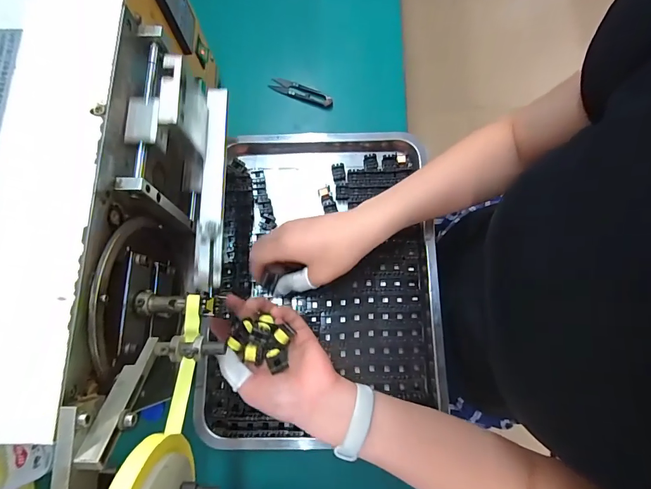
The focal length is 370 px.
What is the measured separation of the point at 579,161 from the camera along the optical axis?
1.269 ft

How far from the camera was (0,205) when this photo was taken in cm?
25.2

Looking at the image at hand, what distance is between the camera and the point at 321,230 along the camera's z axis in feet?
1.242

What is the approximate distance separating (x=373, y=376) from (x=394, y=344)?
4.5cm

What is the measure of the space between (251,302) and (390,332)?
0.586ft

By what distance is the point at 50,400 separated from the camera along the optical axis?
223mm

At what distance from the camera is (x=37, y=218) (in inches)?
9.84

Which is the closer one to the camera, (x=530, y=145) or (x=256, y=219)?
(x=530, y=145)

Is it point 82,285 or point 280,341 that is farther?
point 280,341

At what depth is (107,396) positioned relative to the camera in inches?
9.96

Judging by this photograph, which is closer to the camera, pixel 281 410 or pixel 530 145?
pixel 281 410

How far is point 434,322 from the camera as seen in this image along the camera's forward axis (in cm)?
44.7

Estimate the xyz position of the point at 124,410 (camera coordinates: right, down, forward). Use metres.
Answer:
(-0.134, 0.111, 0.246)

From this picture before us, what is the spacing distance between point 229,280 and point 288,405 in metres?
0.192

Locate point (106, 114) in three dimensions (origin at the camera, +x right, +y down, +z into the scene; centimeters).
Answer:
(-15.9, -9.4, 26.9)

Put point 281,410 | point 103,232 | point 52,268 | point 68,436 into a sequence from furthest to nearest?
1. point 281,410
2. point 103,232
3. point 52,268
4. point 68,436

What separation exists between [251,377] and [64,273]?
7.19 inches

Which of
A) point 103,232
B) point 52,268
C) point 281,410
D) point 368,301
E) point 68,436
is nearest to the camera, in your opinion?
point 68,436

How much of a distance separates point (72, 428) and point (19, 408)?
3.4cm

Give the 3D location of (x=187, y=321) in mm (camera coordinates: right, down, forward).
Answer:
(-112, 62, 298)

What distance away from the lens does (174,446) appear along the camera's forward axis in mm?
249

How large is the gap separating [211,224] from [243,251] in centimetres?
14.4

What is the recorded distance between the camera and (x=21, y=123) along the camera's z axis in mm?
269
